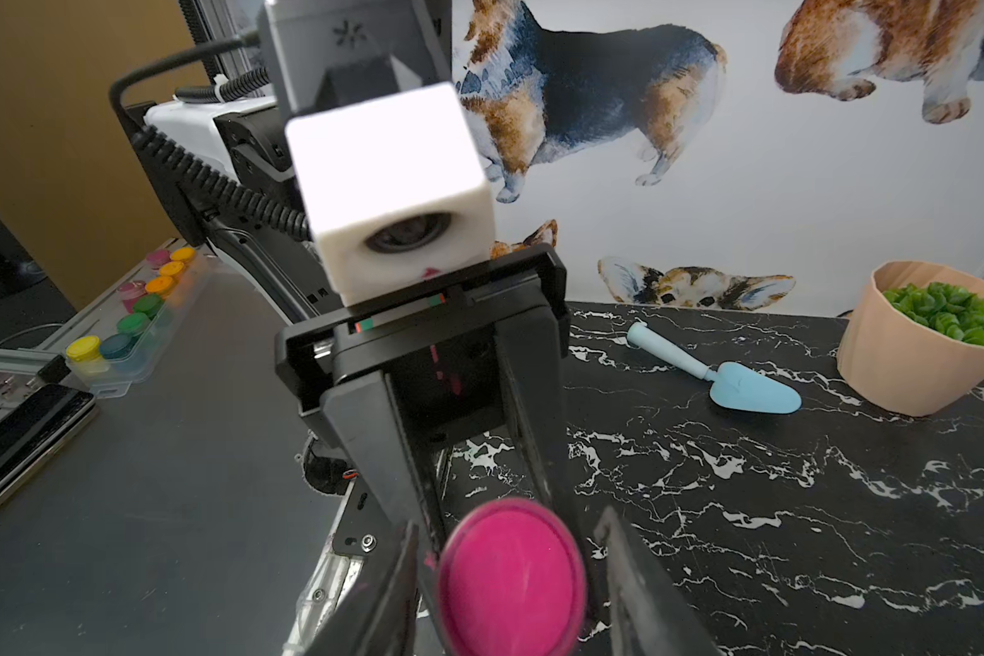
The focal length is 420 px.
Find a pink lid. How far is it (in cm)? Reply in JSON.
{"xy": [511, 569], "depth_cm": 8.1}
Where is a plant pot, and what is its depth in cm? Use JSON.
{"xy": [902, 364], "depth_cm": 43.5}
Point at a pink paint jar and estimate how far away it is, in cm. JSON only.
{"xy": [132, 290], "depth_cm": 59.9}
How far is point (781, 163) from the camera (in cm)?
52.3
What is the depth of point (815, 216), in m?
0.558
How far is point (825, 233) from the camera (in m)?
0.569
